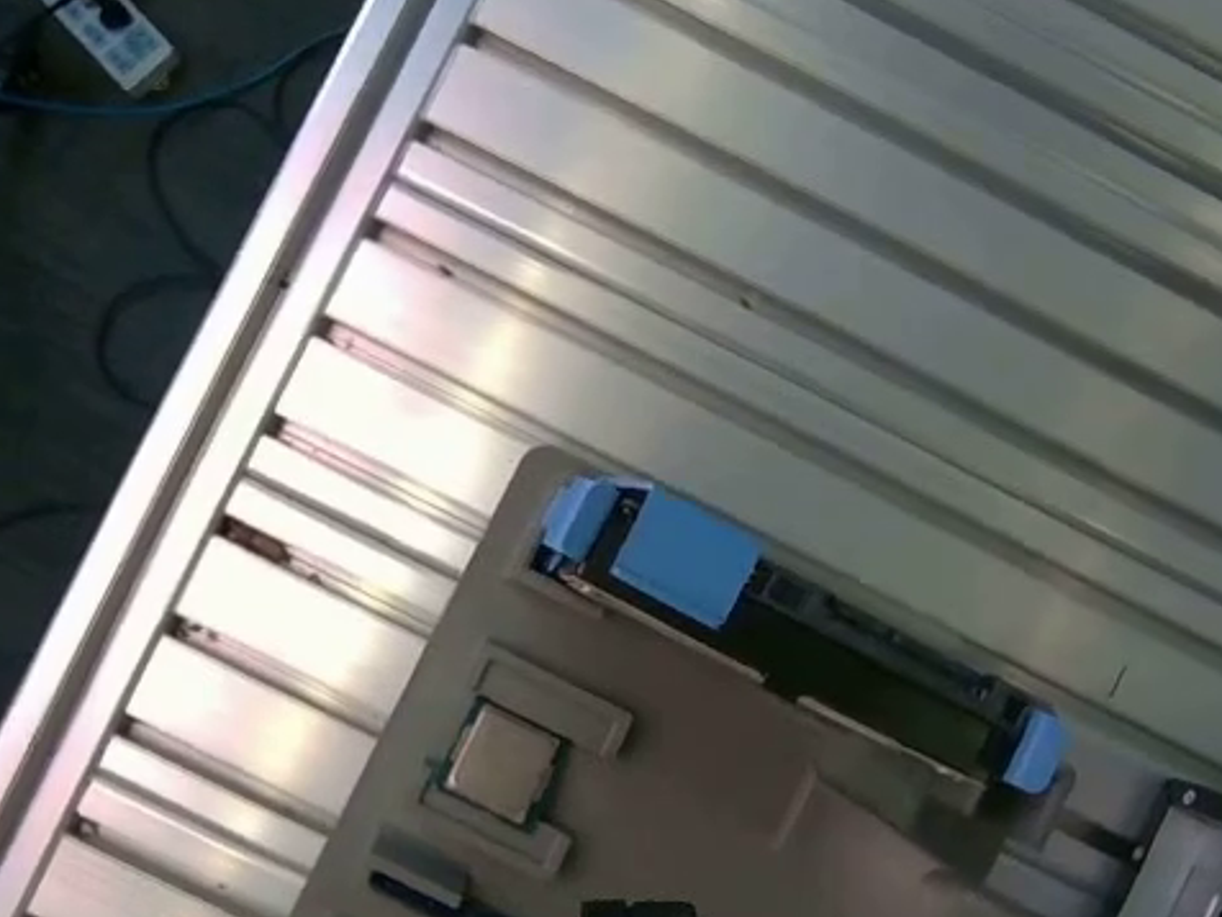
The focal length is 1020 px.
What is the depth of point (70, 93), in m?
1.19
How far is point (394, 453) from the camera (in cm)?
36.7
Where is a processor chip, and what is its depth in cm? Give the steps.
Pixel: (501, 756)
Edge pixels: (457, 741), (546, 788)
Span in pixels = √((546 - 457)² + (788 - 741)²) = 101 px
Real span ≈ 3.4 cm
Depth = focal length · real span / span in pixels = 1020 · 3.4 / 101 = 34.3 cm
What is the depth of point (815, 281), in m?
0.37
